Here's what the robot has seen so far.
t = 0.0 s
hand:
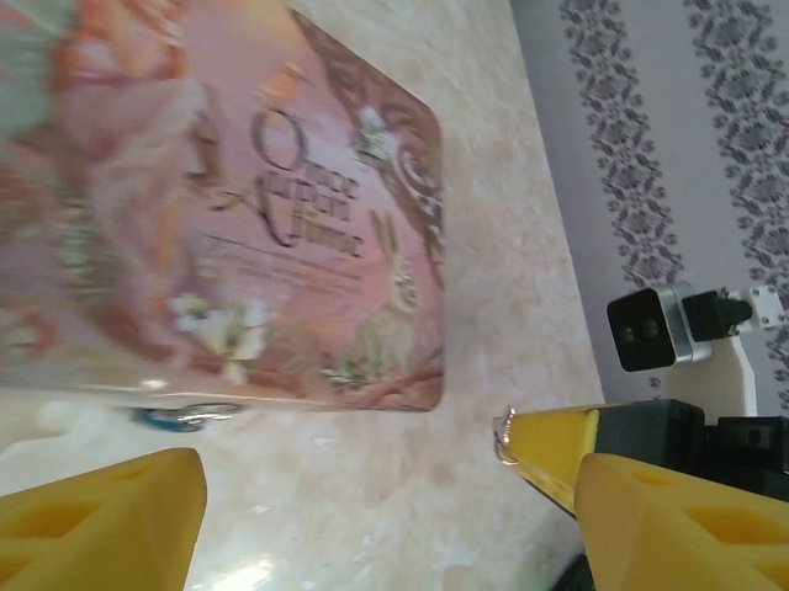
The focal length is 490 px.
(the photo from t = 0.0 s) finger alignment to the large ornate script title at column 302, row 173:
3.8 cm left, 2.9 cm up
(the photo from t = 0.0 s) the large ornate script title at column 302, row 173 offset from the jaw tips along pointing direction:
14.4 cm
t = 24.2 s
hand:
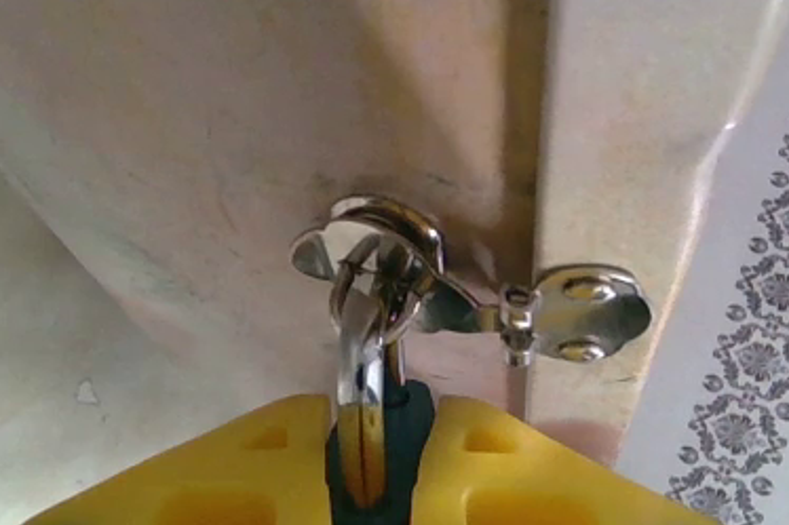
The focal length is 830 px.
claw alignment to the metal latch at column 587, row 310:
2.1 cm right, 2.1 cm up
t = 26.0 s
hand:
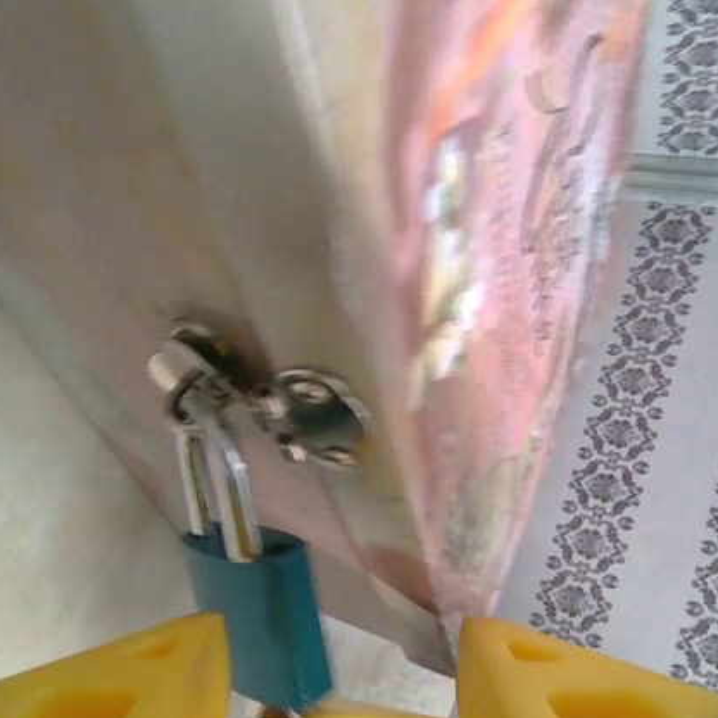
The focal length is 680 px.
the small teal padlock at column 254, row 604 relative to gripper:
1.3 cm left, 0.3 cm up, 0.5 cm forward
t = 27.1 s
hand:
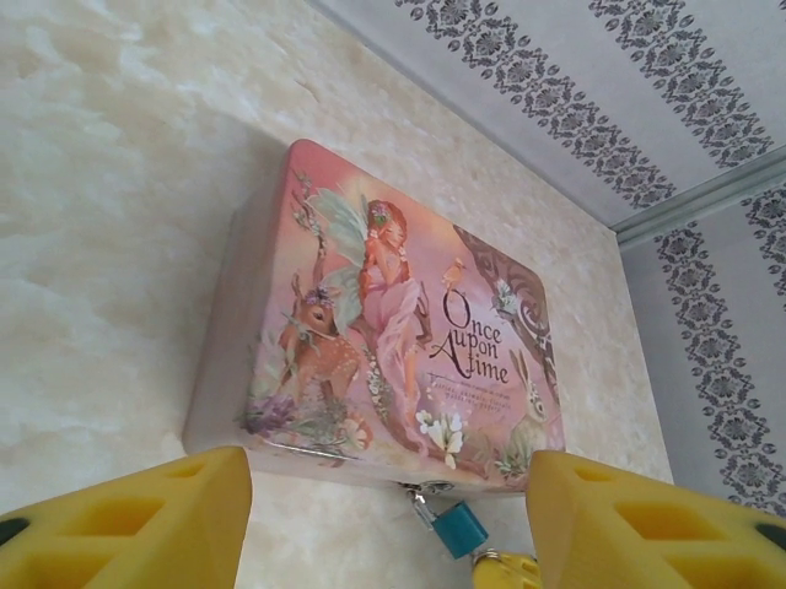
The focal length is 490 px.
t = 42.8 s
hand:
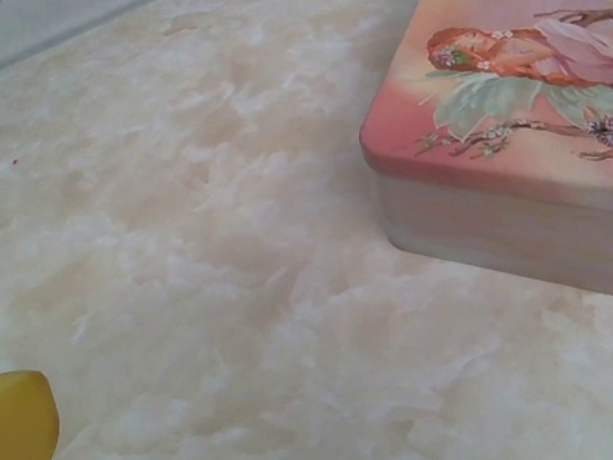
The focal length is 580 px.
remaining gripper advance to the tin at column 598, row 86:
17.7 cm
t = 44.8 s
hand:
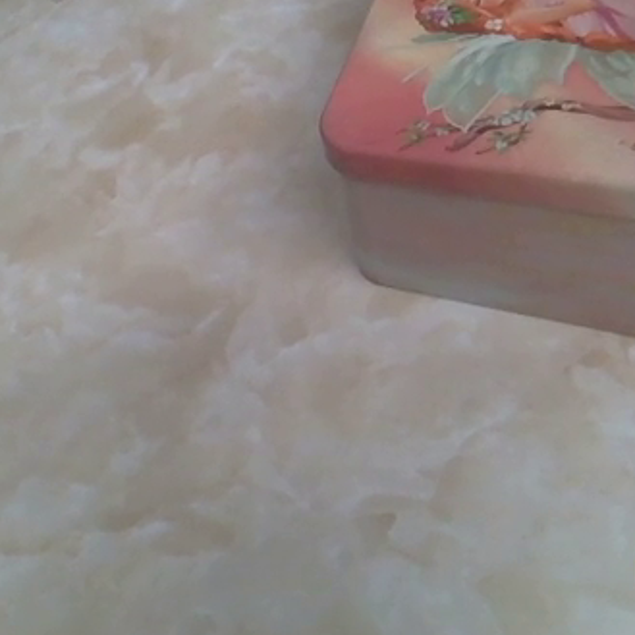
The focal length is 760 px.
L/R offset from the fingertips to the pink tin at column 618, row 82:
10.6 cm right
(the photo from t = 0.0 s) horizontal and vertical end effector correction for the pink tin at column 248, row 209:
5.5 cm left, 2.1 cm up
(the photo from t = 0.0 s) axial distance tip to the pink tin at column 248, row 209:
11.4 cm
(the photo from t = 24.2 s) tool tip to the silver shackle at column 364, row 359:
2.2 cm
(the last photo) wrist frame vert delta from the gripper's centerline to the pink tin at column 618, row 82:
2.1 cm up
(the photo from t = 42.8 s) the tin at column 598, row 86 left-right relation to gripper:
Right
